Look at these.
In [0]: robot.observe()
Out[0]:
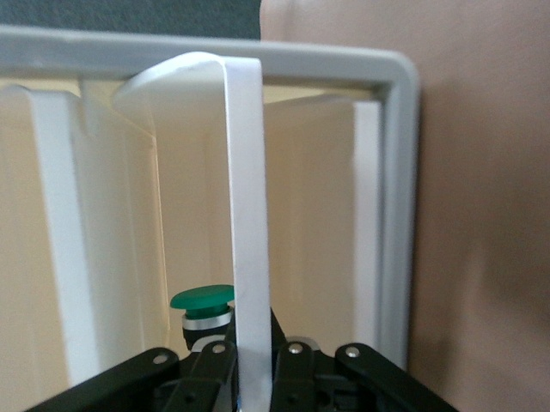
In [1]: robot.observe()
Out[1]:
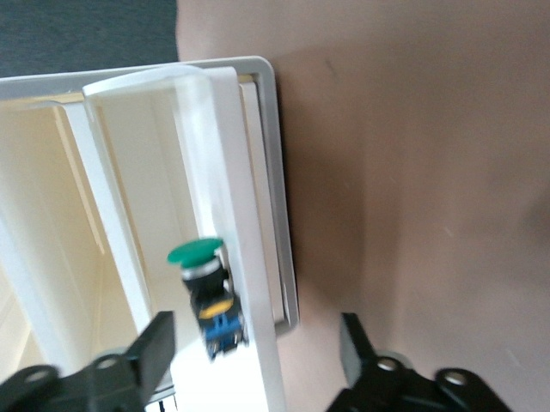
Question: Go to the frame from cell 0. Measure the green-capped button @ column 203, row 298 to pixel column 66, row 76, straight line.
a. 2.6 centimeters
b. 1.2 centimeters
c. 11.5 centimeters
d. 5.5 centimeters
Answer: c.

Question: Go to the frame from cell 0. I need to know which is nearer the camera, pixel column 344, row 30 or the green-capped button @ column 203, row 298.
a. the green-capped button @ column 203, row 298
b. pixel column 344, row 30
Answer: a.

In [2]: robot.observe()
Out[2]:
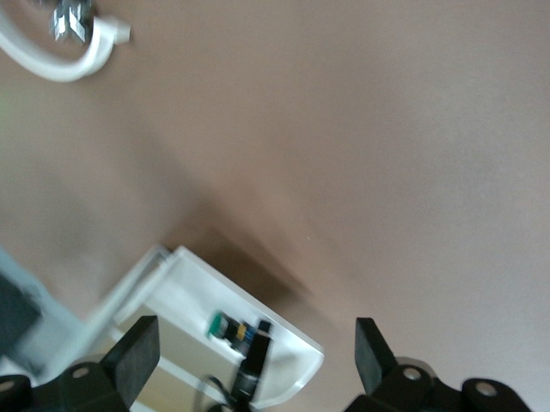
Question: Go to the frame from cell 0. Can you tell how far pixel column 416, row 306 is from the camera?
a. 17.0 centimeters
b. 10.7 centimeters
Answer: a.

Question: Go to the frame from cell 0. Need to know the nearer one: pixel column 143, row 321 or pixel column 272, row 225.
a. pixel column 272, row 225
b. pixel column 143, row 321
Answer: b.

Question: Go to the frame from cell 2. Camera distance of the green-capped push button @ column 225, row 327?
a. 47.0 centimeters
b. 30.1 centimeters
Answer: a.

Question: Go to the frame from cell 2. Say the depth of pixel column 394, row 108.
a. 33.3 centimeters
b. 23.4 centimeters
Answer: a.

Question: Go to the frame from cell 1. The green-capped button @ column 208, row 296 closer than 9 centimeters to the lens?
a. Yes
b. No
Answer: b.

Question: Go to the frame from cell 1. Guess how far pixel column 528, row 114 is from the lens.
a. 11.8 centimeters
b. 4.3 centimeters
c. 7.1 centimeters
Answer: a.

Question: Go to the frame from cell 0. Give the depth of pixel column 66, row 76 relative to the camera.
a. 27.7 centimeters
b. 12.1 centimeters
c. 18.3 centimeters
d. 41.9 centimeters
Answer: b.

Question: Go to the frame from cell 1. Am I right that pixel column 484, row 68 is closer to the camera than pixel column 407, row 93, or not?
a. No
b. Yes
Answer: b.

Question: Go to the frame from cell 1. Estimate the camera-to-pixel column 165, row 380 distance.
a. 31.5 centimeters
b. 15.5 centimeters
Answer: a.

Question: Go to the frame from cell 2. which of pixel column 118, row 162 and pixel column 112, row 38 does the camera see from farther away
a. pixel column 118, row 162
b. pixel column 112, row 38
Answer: a.

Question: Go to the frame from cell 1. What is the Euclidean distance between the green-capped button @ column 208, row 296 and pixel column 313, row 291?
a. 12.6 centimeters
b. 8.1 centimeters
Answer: a.

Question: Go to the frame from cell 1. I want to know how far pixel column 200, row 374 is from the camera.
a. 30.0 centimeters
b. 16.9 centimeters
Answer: a.

